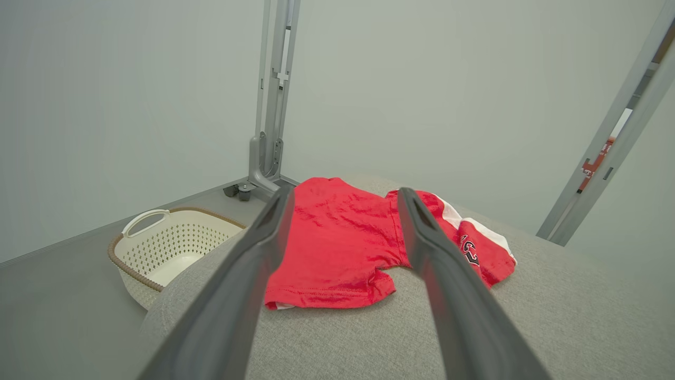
**Question:** In terms of distance to the camera, which is greater: the spot at [546, 116] or the spot at [290, 154]?
**Answer:** the spot at [290, 154]

**Question:** Estimate the distance that separates the spot at [290, 154] and the spot at [394, 124].
**Answer:** 46.8cm

**Question:** For this photo, is the spot at [394, 124] or the spot at [244, 297] closer to the camera?
**Answer:** the spot at [244, 297]

**Question:** I need to know: is the spot at [298, 167] nearer the camera than the spot at [301, 282] is?
**Answer:** nope

